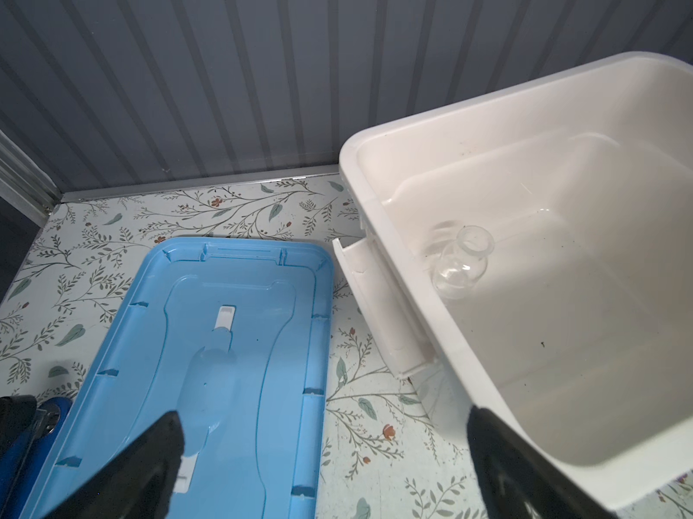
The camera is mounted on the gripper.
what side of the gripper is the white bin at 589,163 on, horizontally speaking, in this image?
right

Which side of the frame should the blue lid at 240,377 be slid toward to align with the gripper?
right

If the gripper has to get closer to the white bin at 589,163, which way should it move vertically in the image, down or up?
up

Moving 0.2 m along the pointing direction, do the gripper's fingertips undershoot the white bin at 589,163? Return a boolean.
true

